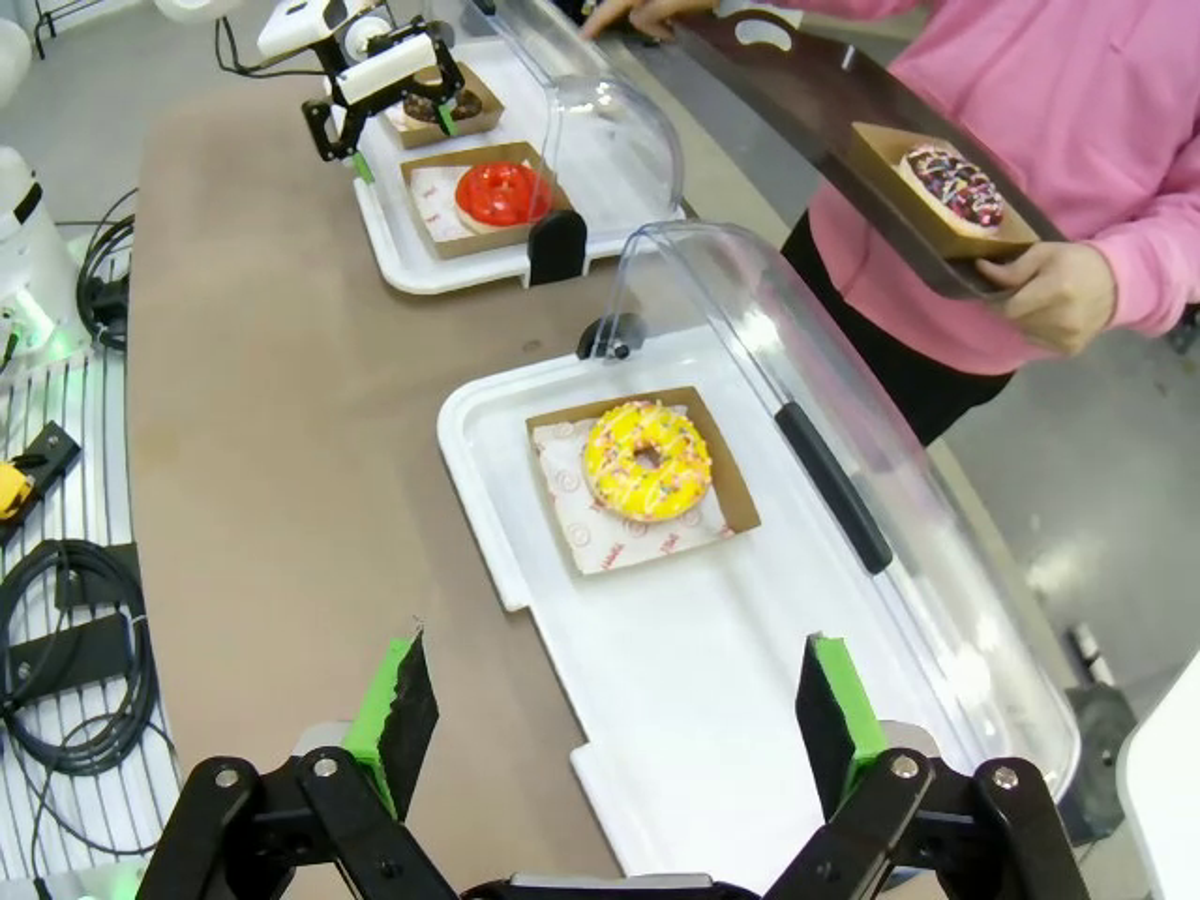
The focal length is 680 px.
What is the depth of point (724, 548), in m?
0.50
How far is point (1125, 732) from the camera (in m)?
1.01
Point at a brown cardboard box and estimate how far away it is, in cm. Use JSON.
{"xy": [518, 150], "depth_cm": 66.7}
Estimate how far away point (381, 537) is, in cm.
46.9
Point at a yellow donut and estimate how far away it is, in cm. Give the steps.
Position in the image: (660, 492)
Endpoints: (584, 461), (709, 461)
Size in pixels = 709 - 584 = 125 px
Actual size ≈ 9.3 cm
Depth = focal length × actual size / size in pixels = 680 × 9.3 / 125 = 50.6 cm
